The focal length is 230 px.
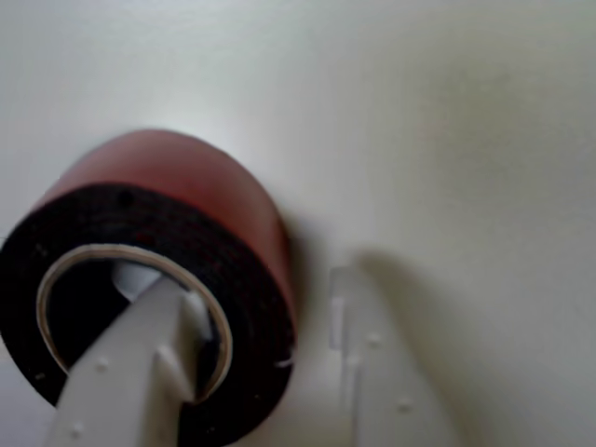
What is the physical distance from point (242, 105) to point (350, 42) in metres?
0.060

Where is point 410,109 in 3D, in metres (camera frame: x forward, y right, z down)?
(0.115, 0.060, -0.057)

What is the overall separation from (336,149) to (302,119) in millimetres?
23

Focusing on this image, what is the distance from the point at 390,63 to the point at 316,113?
4.2cm

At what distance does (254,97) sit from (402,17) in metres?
0.078

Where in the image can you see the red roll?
[187,200]

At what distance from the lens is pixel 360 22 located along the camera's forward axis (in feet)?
0.349

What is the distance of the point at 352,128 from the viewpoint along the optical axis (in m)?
0.118

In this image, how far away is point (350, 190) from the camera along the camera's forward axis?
12.6 centimetres

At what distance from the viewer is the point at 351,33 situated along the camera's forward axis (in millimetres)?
108

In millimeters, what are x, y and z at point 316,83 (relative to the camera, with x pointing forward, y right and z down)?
(113, 12, -69)

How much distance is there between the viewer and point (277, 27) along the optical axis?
0.108 metres

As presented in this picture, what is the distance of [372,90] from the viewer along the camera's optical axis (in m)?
0.113

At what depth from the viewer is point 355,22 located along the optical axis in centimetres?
10.7

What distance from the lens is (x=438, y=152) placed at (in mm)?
120
